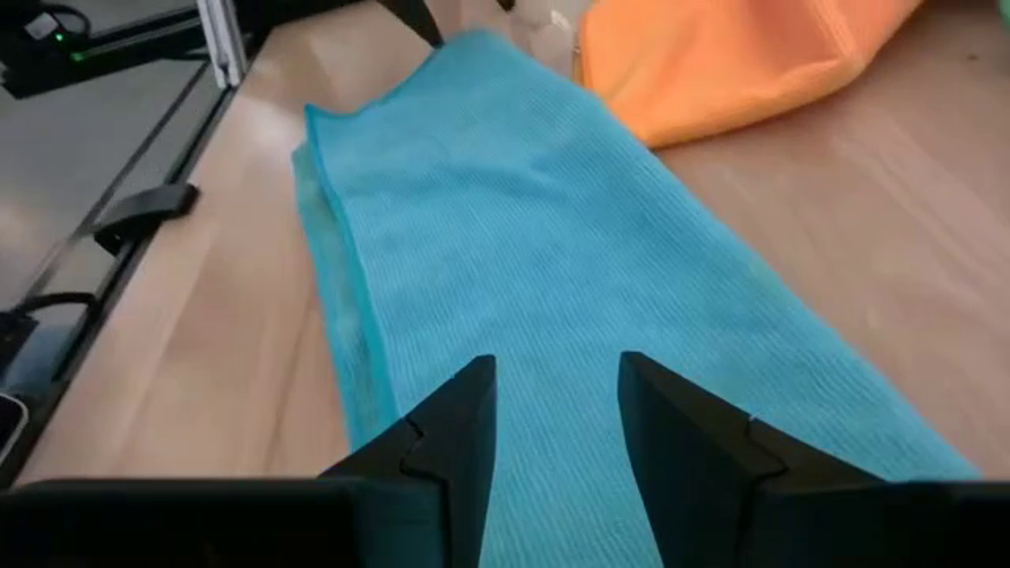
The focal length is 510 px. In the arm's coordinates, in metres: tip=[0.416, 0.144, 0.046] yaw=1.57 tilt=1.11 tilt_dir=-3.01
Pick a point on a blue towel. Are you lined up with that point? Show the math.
Blue towel: at (513, 242)
Spot straight below the gripper: (591, 469)
Offset right in the picture: about -0.021 m
Offset up in the picture: about 0.097 m
Picture right, in the arm's axes = (cos(yaw), sin(yaw)) = (cos(1.57), sin(1.57)) = (0.001, 1.000)
Picture up, in the arm's axes = (-sin(yaw), cos(yaw)) = (-1.000, 0.001)
Move = offset right * picture right + offset up * picture up = -0.021 * (0.001, 1.000) + 0.097 * (-1.000, 0.001) = (-0.097, -0.021) m
New position = tip + move = (0.416, 0.144) + (-0.097, -0.021) = (0.319, 0.123) m
Length of the move = sqrt((-0.097)^2 + (-0.021)^2) = 0.099 m
Lined up (within 0.02 m)? 0.099 >= 0.02, so no
